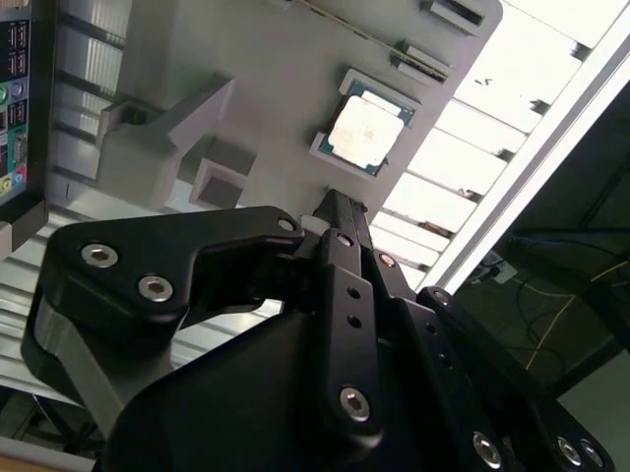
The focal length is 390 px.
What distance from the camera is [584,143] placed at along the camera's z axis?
3.540ft

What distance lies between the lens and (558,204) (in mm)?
1173

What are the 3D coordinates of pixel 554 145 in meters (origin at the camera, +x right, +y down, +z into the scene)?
(0.183, -0.068, 0.293)

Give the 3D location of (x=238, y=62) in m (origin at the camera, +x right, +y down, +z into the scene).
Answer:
(-0.051, -0.118, 0.265)

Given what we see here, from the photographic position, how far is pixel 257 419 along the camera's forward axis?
0.202 feet

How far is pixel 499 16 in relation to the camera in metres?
0.237

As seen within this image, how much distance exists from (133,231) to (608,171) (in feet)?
4.515

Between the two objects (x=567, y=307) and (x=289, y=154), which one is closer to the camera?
(x=289, y=154)

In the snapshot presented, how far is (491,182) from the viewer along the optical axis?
31.0 centimetres

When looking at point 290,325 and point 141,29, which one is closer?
point 290,325

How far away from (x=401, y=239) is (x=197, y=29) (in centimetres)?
22.6

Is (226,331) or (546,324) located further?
(546,324)

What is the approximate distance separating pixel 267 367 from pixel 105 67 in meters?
0.286

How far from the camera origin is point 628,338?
1158 mm

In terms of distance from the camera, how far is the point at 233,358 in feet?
0.230

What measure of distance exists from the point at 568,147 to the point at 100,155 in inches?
12.28

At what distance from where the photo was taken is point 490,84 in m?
0.272

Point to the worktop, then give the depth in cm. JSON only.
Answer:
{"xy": [463, 158], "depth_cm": 30.1}
